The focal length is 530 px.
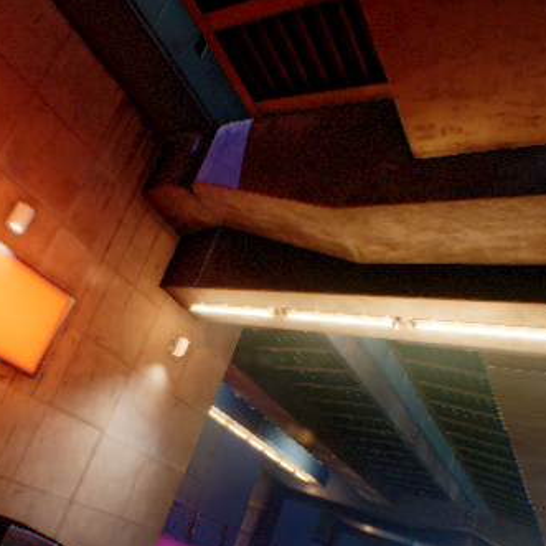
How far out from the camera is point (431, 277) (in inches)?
340

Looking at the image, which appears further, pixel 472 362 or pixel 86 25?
pixel 472 362

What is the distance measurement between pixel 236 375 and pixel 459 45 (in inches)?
631

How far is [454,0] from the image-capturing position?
630cm

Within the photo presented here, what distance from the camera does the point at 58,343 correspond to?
371 inches

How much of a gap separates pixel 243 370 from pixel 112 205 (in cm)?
1118

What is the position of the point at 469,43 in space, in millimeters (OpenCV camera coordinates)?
(2093, -2422, 6634)

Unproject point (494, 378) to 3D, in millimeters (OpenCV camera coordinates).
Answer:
(5378, 2692, 13428)

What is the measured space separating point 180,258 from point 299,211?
3.76 meters

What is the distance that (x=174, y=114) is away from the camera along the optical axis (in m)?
12.1

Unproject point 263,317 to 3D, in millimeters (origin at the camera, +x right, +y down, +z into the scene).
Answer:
(-247, 988, 11168)

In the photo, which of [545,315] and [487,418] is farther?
[487,418]

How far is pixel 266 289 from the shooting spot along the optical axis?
10086mm

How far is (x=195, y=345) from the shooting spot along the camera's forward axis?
41.5 ft

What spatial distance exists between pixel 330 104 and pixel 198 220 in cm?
360

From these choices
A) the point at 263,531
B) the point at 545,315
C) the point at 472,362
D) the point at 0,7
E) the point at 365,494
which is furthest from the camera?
the point at 263,531

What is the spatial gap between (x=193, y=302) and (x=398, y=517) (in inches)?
1188

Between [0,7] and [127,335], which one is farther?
[127,335]

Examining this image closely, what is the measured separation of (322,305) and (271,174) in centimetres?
247

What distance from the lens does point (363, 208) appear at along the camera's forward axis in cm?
817

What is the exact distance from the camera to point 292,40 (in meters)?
9.47

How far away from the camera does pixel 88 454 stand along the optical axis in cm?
991

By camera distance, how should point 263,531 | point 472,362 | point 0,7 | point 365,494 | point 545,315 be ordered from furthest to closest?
1. point 263,531
2. point 365,494
3. point 472,362
4. point 0,7
5. point 545,315
